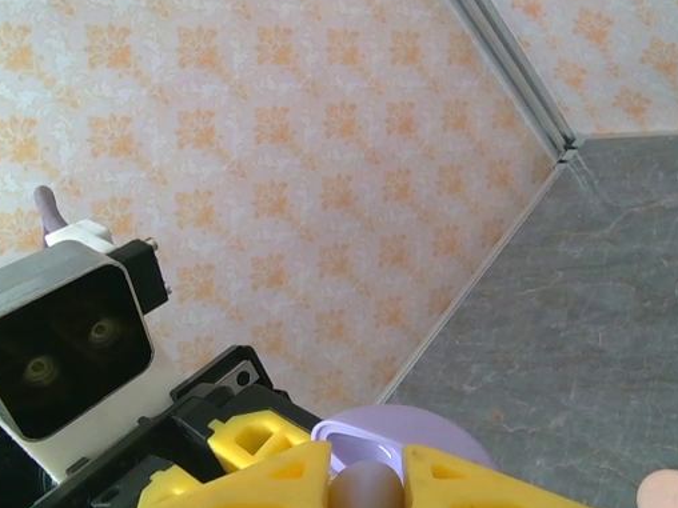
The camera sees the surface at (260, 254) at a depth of 69.8 centimetres.
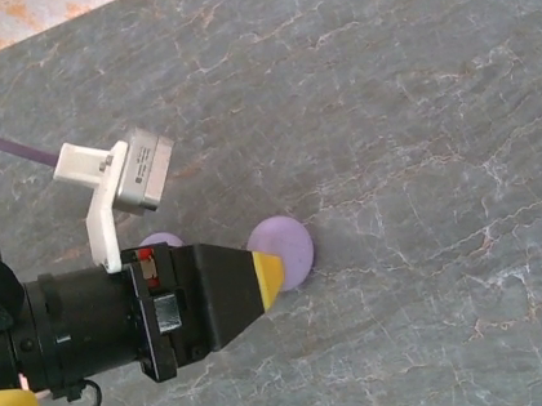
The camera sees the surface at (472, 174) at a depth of 32.0 centimetres.
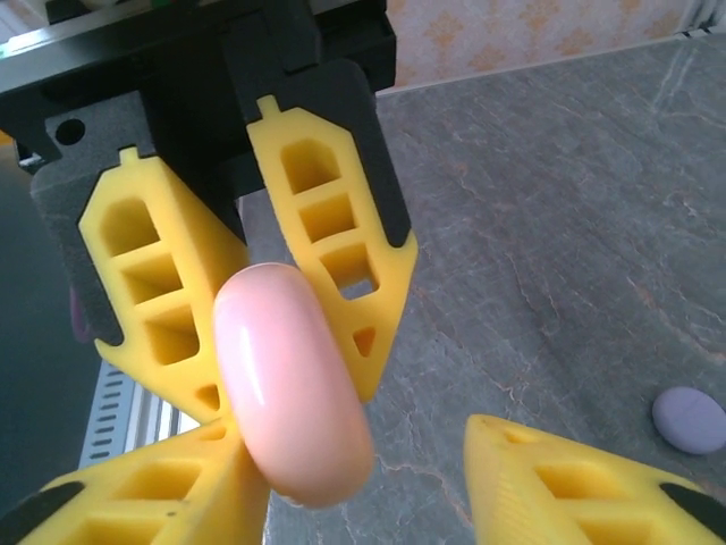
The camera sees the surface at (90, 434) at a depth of 40.4 centimetres.
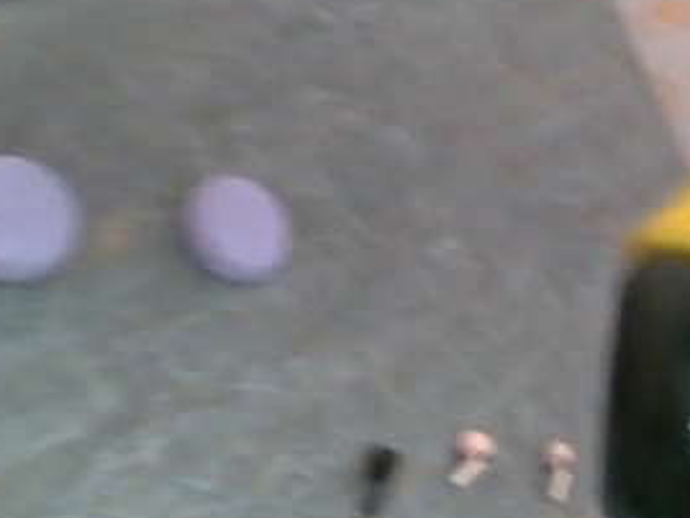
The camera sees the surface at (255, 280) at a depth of 47.9 centimetres.
